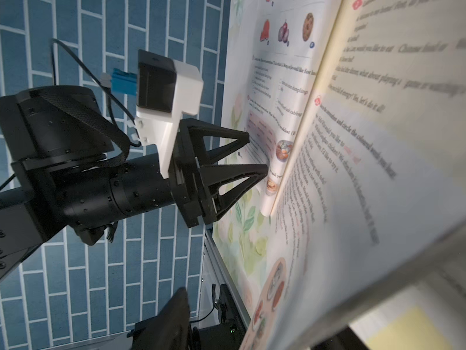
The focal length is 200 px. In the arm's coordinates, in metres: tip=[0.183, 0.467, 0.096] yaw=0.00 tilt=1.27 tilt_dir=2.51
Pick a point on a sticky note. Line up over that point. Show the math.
Sticky note: pixel (407, 330)
Going straight down, the gripper lands at: (361, 274)
Error right in the picture ≈ 0.023 m
Error up in the picture ≈ -0.019 m
Picture right, in the arm's axes = (cos(yaw), sin(yaw)) = (cos(0.00), sin(0.00)) = (1.000, 0.000)
Picture up, in the arm's axes = (-sin(yaw), cos(yaw)) = (0.000, 1.000)
Move = error right × picture right + error up × picture up = 0.023 × (1.000, 0.000) + (-0.019) × (0.000, 1.000) = (0.023, -0.019) m
Target = tip + move = (0.183, 0.467) + (0.023, -0.019) = (0.206, 0.448) m
Distance to move = √(0.023² + (-0.019)²) = 0.030 m
Lined up already (within 0.02 m)? 0.030 ≥ 0.02, so no
